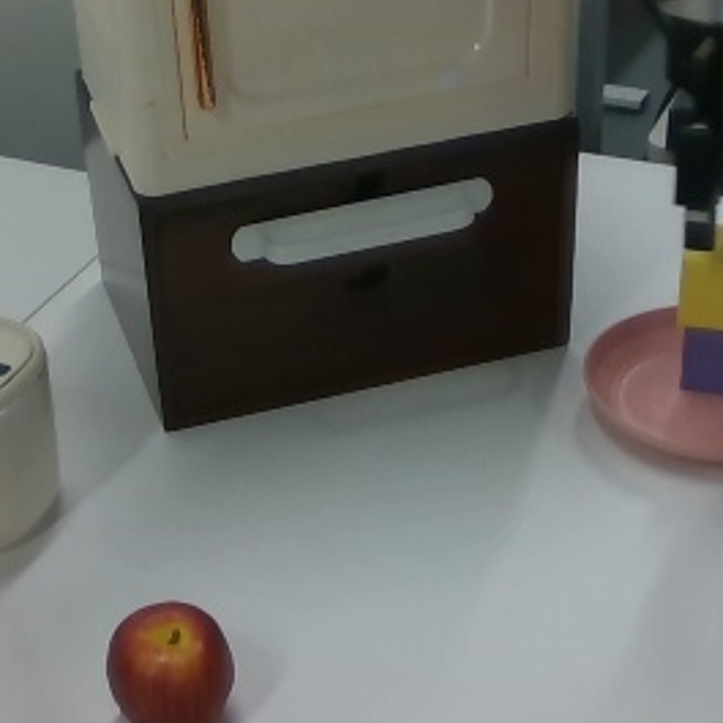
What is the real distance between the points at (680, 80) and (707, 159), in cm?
6.3
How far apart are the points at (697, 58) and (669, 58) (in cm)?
2.7
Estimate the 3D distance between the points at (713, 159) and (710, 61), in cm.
6.7
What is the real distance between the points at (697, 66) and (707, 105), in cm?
2.8
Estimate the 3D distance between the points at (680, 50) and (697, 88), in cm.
2.9
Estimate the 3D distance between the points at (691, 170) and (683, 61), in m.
0.076
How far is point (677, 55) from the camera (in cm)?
115.3
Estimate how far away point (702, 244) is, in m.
1.184
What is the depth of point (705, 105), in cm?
115.2
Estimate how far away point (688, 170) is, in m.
1.145
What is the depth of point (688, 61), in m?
1.146
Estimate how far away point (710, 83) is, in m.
1.143
